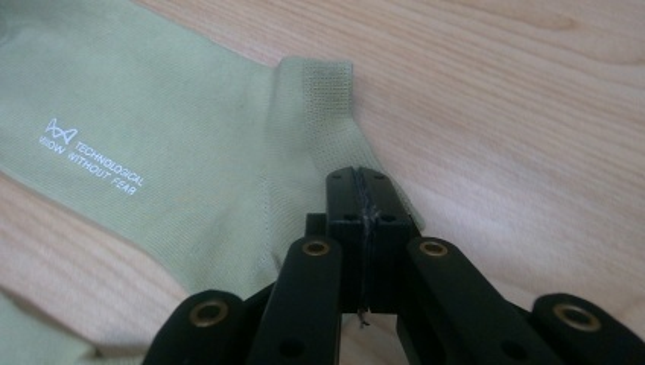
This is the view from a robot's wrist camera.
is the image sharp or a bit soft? A bit soft and grainy
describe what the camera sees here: A black gripper with closed jaws is over a pale green sock with white printed text, on a light wood-grain surface, with more green fabric at the lower left.
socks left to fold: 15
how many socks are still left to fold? There are 15 socks left to fold.
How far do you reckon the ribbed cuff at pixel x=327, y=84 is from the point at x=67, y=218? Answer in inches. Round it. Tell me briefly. Estimated: 4 in.
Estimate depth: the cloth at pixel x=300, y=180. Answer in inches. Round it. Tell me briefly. Depth: 4 in.
